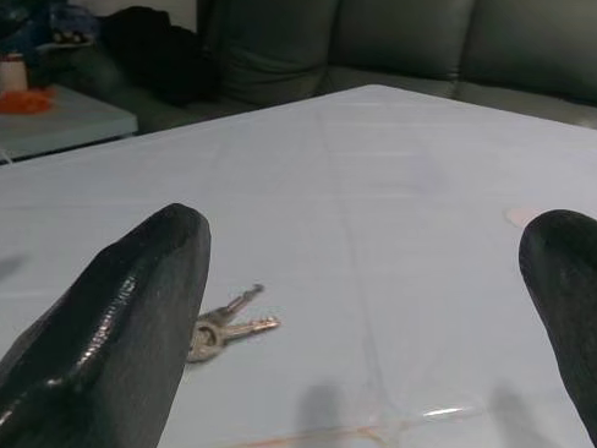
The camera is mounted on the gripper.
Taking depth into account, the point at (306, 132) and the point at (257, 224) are 25.5 cm apart.
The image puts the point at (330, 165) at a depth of 49.0 cm.
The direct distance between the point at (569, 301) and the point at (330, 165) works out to 41.3 cm.
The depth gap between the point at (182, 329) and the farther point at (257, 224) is 27.9 cm.
